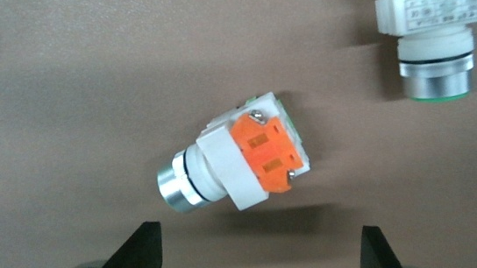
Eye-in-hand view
(1) Work out whether, in its camera frame, the gripper shifts up or down to point straight at the pale grey orange-ended button at pixel <234, 165>.
[a] up
[b] down
Solution: a
(2) L/R offset to the pale grey orange-ended button at pixel <234, 165> from the tips, in cm?
Solution: 1.0 centimeters left.
